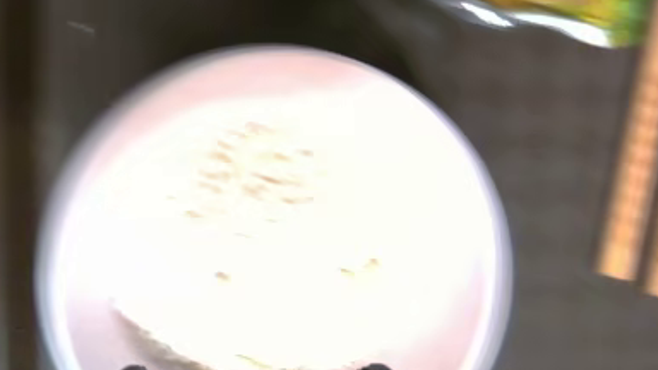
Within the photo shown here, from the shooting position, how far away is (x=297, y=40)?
0.188 meters

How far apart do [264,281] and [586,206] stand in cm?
11.9

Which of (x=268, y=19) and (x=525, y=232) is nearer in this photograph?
(x=268, y=19)

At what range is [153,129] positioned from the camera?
0.180 m

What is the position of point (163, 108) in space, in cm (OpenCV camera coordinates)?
(-5.5, -2.5, 18.0)

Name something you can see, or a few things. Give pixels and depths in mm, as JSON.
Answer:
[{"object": "white bowl", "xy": [271, 259], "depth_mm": 191}]

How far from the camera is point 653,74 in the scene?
0.216 meters

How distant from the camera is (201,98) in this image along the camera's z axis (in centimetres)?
18.2

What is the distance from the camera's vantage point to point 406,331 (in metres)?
0.200

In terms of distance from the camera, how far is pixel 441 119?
7.43 inches

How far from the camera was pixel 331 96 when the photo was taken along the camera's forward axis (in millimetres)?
188

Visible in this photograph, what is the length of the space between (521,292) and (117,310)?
5.65 inches

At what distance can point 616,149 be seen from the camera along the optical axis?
21.5 cm

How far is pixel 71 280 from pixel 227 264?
0.173ft

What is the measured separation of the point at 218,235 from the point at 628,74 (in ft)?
0.511

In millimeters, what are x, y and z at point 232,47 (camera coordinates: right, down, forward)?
(-33, -46, 184)
